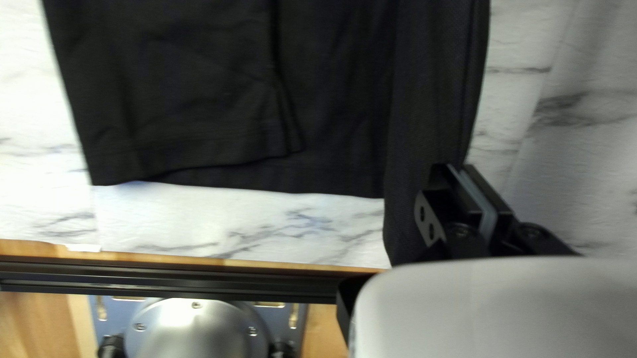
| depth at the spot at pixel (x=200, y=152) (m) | 0.24 |
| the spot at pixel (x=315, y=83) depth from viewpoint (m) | 0.22 |
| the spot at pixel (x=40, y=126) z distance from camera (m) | 0.23 |
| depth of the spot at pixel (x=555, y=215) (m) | 0.28 |
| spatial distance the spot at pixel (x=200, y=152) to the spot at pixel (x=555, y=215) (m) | 0.28 |
